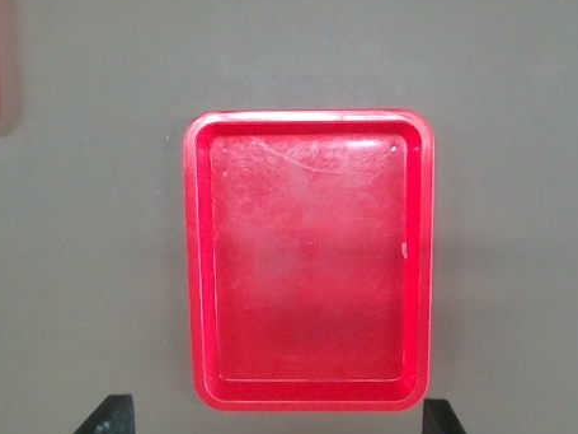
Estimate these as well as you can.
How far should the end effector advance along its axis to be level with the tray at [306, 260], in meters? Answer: Something like 0.397 m.
